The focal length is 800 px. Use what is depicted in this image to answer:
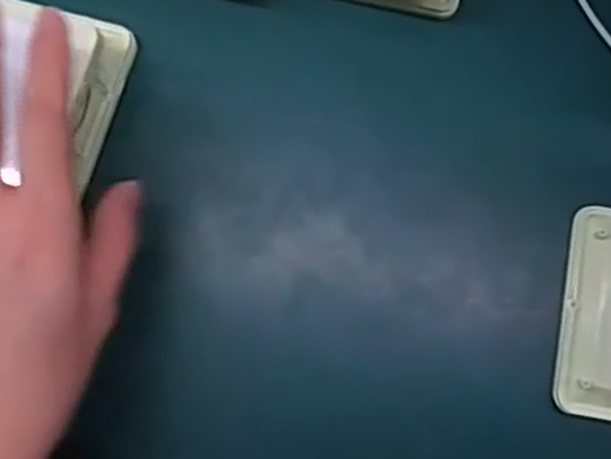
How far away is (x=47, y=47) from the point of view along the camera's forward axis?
1.106 ft

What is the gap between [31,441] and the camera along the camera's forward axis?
317mm

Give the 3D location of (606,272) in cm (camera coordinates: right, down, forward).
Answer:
(14.5, 2.0, 37.9)

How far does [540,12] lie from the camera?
0.410 meters

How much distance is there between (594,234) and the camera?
1.261ft

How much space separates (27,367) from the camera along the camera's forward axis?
0.316 m

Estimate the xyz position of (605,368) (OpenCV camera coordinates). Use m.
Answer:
(0.140, 0.064, 0.372)

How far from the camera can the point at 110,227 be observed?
0.365 m

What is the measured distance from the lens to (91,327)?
344 mm

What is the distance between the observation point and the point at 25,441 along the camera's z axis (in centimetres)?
31.5

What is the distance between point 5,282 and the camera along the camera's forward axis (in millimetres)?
313

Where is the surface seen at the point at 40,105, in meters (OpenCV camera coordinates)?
(-0.106, -0.051, 0.331)
